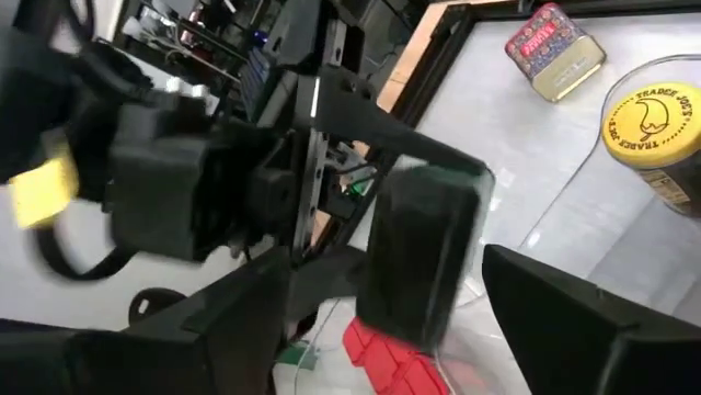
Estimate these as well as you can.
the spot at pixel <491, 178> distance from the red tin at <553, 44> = 286 millimetres
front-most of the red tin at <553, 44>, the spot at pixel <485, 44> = the red tin at <553, 44>
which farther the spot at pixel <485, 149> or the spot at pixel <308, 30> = the spot at pixel <485, 149>
